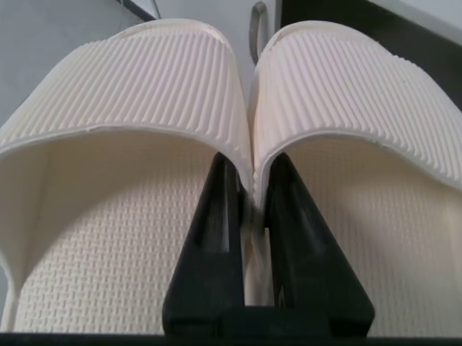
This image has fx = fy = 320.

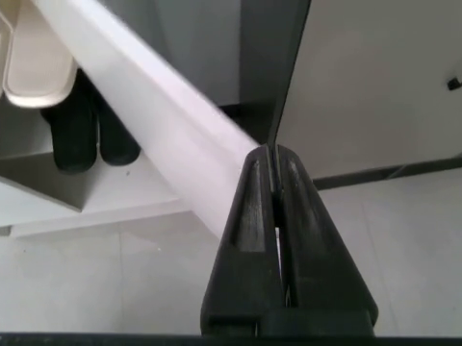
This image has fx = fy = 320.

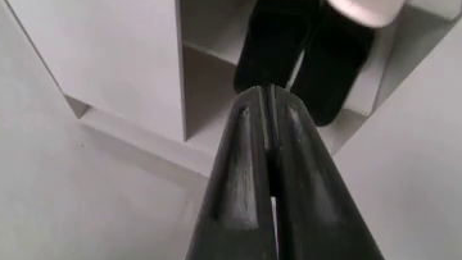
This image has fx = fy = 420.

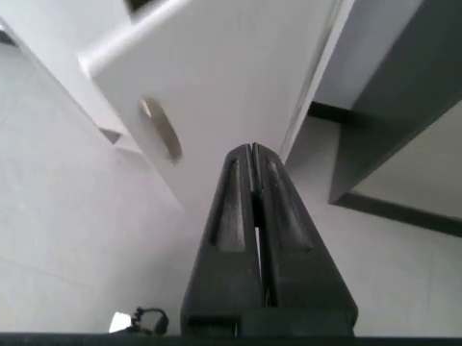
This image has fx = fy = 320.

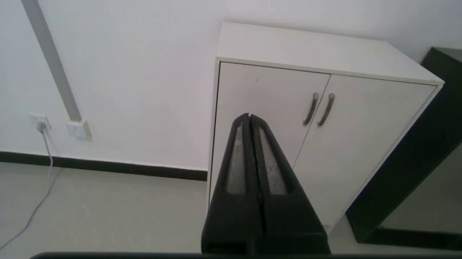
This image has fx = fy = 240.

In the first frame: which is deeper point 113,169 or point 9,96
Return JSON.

{"value": "point 9,96"}

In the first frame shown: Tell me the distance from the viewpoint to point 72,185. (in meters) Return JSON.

{"value_m": 0.192}

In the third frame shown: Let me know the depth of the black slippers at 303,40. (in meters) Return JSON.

{"value_m": 0.625}

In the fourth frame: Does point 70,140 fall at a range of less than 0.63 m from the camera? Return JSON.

{"value": false}

